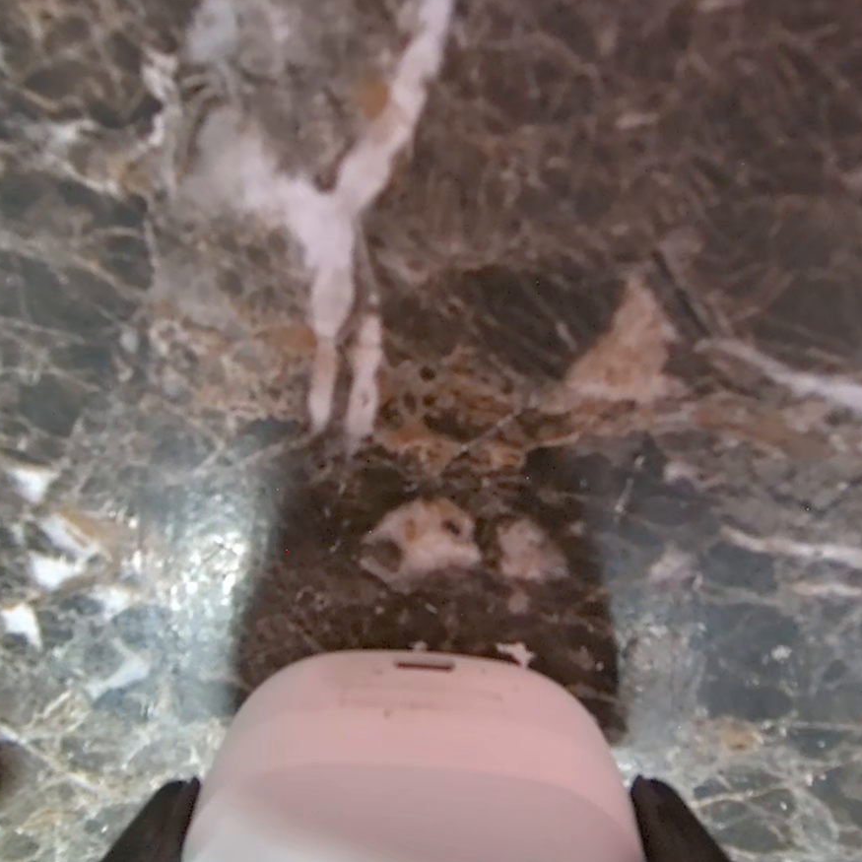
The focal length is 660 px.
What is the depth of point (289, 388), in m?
0.088
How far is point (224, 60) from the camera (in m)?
0.075
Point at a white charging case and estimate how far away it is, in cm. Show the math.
Pixel: (410, 845)
Opposite edges: (189, 829), (636, 829)
Apparent size = 636 - 189 = 447 px
Actual size ~ 5.6 cm
Depth = focal length * actual size / apparent size = 660 * 5.6 / 447 = 8.3 cm
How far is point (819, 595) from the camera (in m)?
0.094
